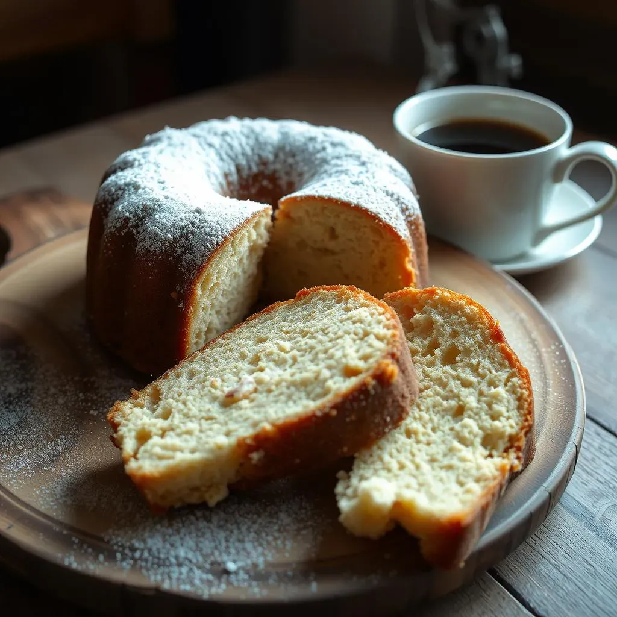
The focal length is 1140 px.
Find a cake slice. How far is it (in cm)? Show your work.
Location: (267, 399)
Endpoints: (125, 466), (404, 337)
Size in the image = √((404 - 125)² + (466 - 337)²) = 307 px
Actual size ≈ 13.8 cm
Depth = focal length × actual size / size in the image = 1140 × 13.8 / 307 = 51.2 cm
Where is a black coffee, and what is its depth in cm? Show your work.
Location: (484, 137)
Endpoints: (417, 135), (549, 140)
Size in the image = √((549 - 417)² + (140 - 135)²) = 132 px
Actual size ≈ 7.9 cm
Depth = focal length × actual size / size in the image = 1140 × 7.9 / 132 = 68.2 cm
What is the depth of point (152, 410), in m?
0.530
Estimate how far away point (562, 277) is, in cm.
67.7
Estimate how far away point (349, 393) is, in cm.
49.6
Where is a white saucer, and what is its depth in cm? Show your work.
Location: (562, 238)
Endpoints: (521, 274), (591, 197)
Size in the image = √((591 - 521)² + (274 - 197)²) = 104 px
Actual size ≈ 6.2 cm
Depth = focal length × actual size / size in the image = 1140 × 6.2 / 104 = 68.0 cm
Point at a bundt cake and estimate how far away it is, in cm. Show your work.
Location: (241, 229)
Endpoints: (88, 271), (412, 184)
Size in the image = √((412 - 88)² + (271 - 184)²) = 335 px
Actual size ≈ 17.5 cm
Depth = focal length × actual size / size in the image = 1140 × 17.5 / 335 = 59.6 cm
